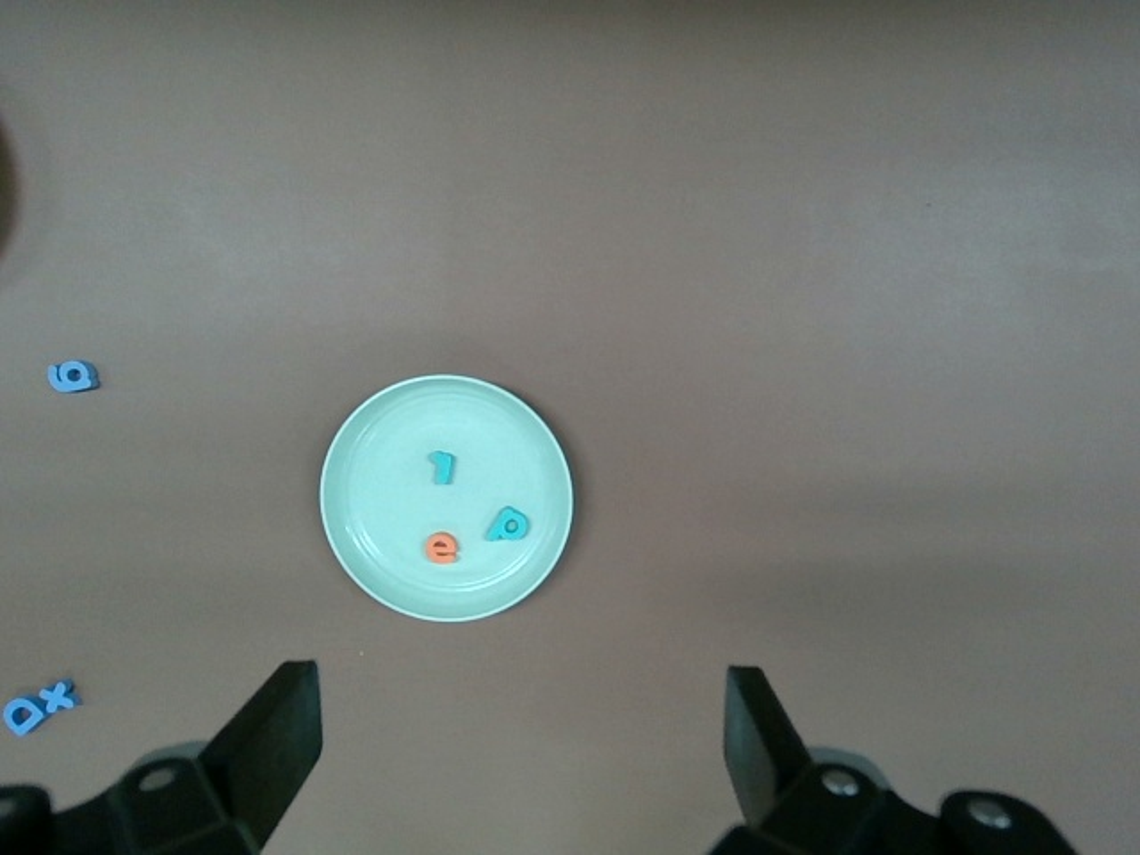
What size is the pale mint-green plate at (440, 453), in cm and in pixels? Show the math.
Actual size ≈ 19.9 cm
Edges: (321, 498), (572, 498)
Apparent size = 572 − 321 = 251 px
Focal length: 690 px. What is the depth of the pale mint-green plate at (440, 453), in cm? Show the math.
Depth = focal length × actual size / apparent size = 690 × 19.9 / 251 = 54.7 cm
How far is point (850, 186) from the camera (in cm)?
53.1
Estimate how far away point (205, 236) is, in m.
0.542
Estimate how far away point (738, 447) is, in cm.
55.9
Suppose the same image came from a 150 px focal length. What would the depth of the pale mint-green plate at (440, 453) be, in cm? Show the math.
Depth = focal length × actual size / apparent size = 150 × 19.9 / 251 = 11.9 cm
